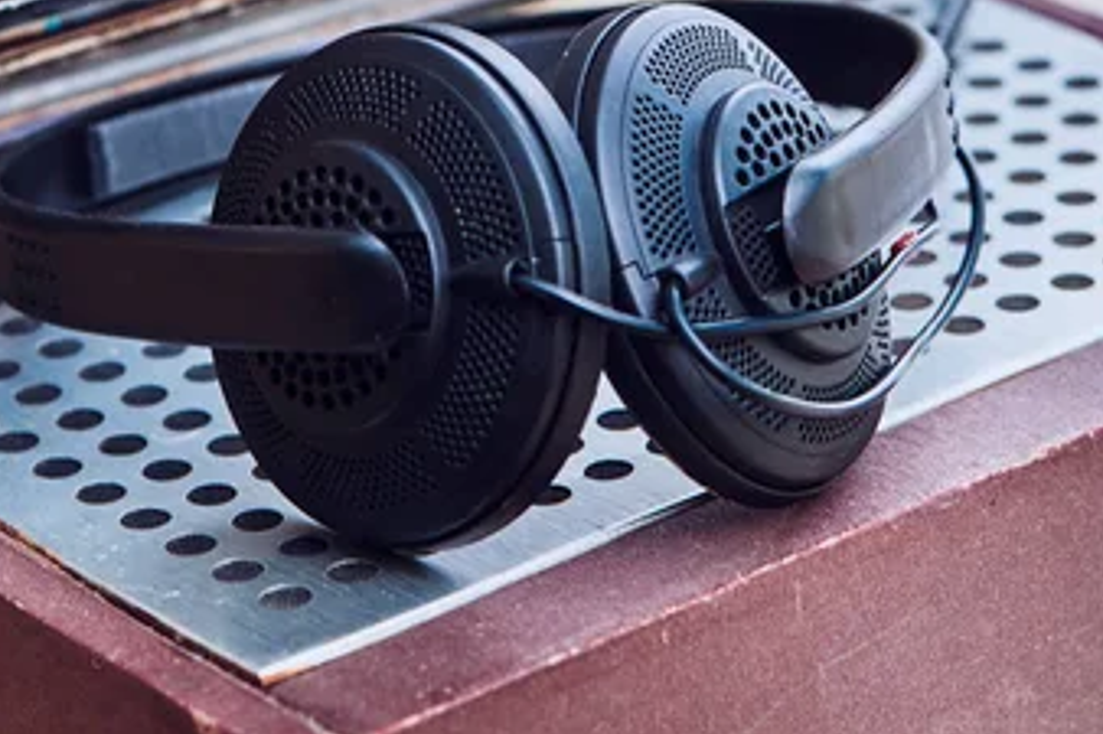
Question: Planning a pinch grasp on the headphone ear cup @ (461,340): how wide is it (centimeters)? Digits only.
Answer: 9.2

Question: Let me check the distance from the headphone ear cup @ (461,340) to the headphones @ (517,246). Report lengths in centimeters. Digits only.
Answer: 2.1

